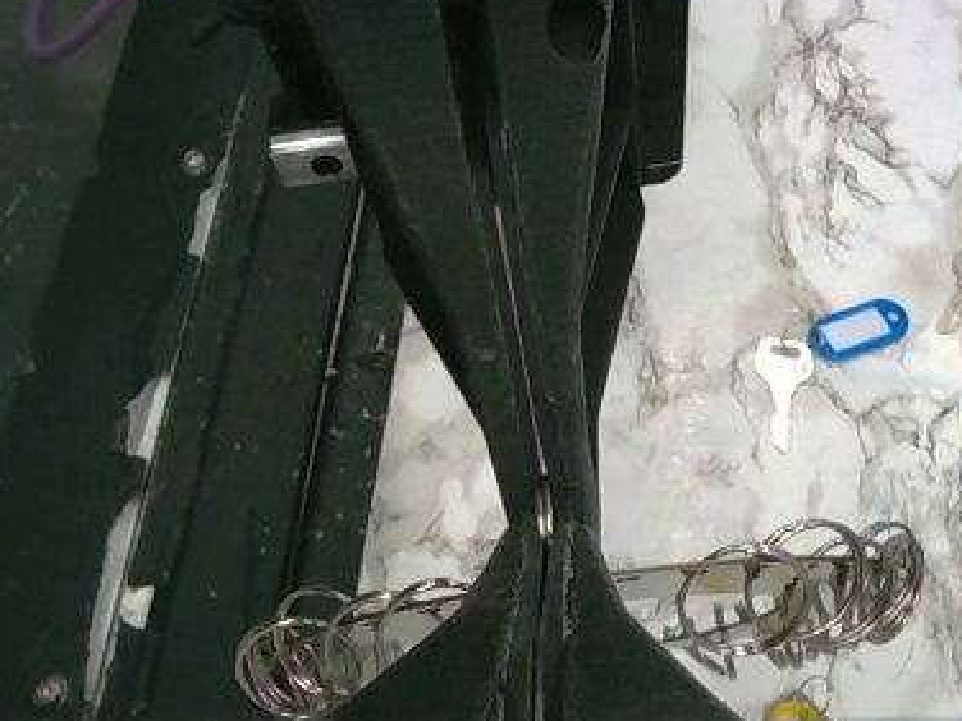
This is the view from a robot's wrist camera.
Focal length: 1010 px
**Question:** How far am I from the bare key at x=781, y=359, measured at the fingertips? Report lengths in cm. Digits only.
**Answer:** 32

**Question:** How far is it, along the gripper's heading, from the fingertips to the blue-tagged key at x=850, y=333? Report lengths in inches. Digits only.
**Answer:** 9

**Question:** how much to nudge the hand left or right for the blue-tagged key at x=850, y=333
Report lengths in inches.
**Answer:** 5 to the right

